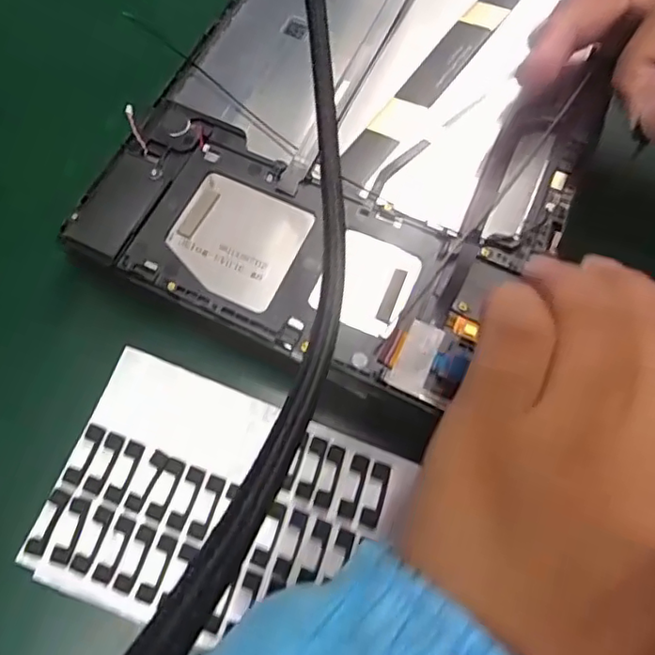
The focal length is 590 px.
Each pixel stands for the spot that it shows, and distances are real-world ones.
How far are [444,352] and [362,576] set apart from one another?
0.238 feet

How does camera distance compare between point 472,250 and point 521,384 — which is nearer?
point 521,384

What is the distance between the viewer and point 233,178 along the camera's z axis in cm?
20.2

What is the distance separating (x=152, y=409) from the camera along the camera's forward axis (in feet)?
0.620

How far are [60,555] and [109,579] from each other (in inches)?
0.63

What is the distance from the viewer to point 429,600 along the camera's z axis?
121mm

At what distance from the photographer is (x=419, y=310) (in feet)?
0.618

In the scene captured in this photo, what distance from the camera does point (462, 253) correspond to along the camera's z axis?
19.5 centimetres

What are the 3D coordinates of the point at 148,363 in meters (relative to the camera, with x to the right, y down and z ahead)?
(-0.060, 0.012, 0.194)

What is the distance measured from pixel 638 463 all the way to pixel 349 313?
9.0 centimetres

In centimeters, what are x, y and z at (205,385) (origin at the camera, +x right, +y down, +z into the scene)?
(-4.1, 1.9, 19.4)

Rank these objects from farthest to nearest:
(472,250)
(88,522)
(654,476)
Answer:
(472,250)
(88,522)
(654,476)

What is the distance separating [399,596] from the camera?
124 mm

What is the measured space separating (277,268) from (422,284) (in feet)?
0.153

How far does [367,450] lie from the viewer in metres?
0.192

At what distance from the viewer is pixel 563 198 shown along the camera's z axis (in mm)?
207

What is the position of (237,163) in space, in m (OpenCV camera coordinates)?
(-0.032, -0.058, 0.203)

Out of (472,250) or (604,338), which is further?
(472,250)

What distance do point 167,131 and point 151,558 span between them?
0.461 feet

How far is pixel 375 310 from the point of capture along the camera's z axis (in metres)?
0.188

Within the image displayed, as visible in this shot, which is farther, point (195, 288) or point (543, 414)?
point (195, 288)

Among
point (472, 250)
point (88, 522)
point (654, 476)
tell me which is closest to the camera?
point (654, 476)

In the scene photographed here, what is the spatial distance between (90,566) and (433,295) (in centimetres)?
13.1
